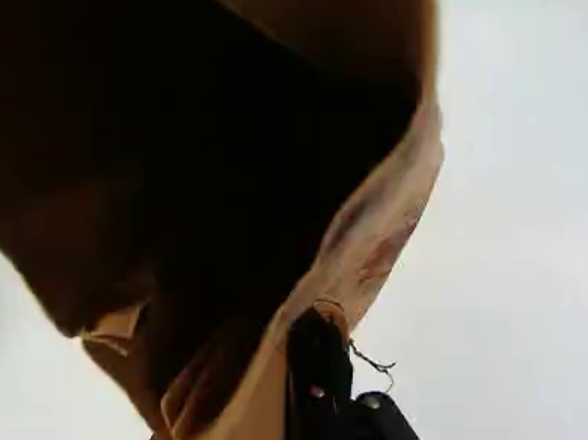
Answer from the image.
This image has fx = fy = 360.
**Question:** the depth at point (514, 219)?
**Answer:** Maybe 1.07 metres.

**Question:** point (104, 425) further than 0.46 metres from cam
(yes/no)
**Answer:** yes

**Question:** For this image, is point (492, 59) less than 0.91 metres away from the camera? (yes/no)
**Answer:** no

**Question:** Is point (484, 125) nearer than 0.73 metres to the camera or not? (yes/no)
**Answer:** no

